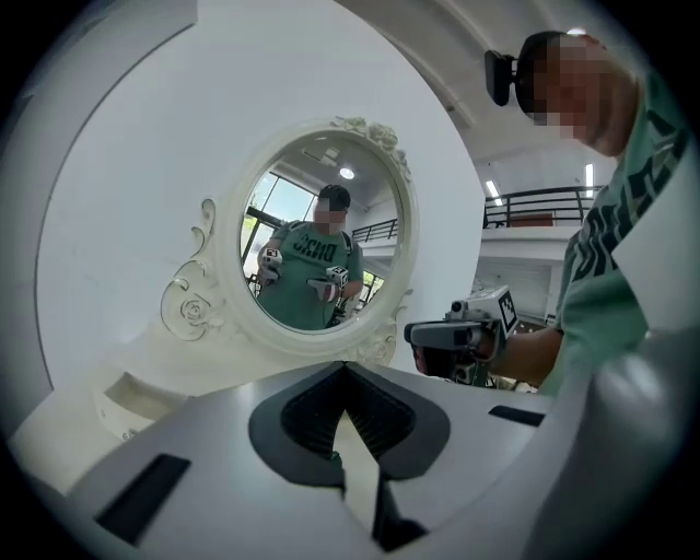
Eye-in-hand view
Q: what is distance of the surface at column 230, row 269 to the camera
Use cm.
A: Maybe 29.2 centimetres.
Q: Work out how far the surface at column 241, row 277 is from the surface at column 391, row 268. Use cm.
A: Best guess: 41.8 centimetres.
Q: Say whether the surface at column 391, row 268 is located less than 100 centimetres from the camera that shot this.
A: yep
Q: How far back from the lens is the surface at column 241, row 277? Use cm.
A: I'd estimate 30.7 centimetres.
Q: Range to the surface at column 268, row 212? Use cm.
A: Estimated at 34.2 centimetres.
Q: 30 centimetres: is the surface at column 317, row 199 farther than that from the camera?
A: yep
